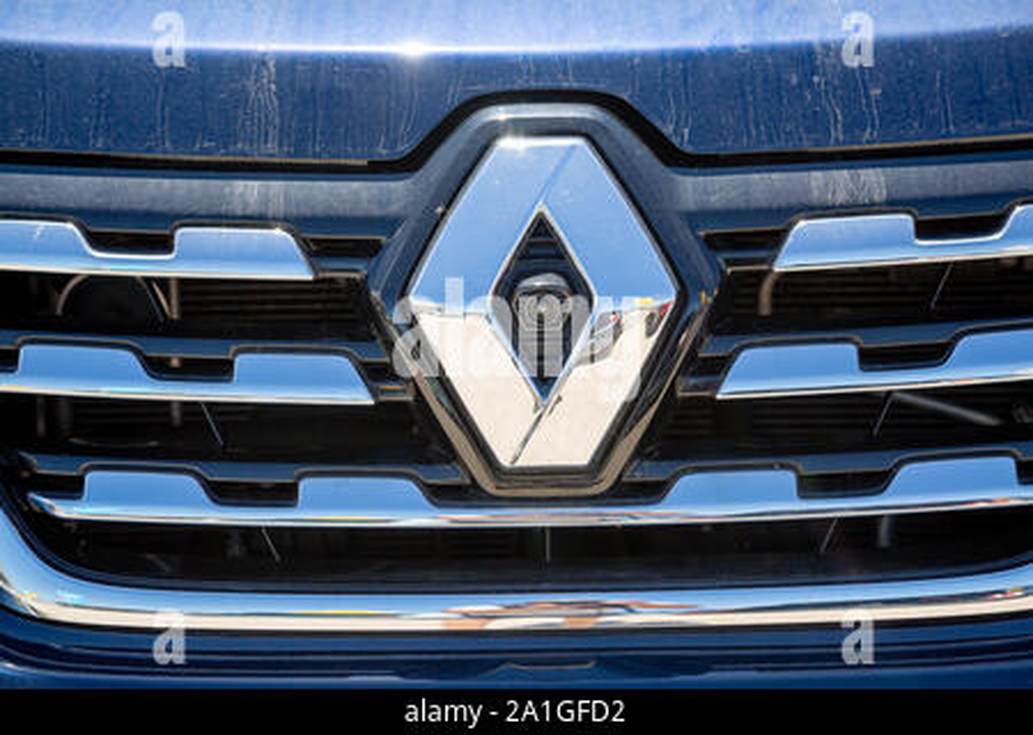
### camera to the emblem outer chrome ring distance pls
A: 148cm B: 90cm
B: 90cm

### The emblem outer chrome ring at (487,341) and the surface at (324,97): distance?
A: 35cm B: 16cm C: 75cm D: 8cm
B: 16cm

### At what distance from the camera does the surface at (334,65) appear?
A: 88cm B: 52cm C: 30cm
A: 88cm

### What distance is there between the surface at (832,148) and the surface at (542,226)?
A: 17cm B: 8cm C: 2cm D: 4cm
A: 17cm

### How far from the camera would you say the surface at (832,148) is?
A: 39cm B: 59cm C: 136cm D: 90cm
D: 90cm

### From where this photo was taken, how far away is the surface at (542,226)?
A: 89cm B: 144cm
A: 89cm

### depth from camera for the surface at (324,97)
A: 27cm B: 89cm C: 49cm D: 161cm
B: 89cm

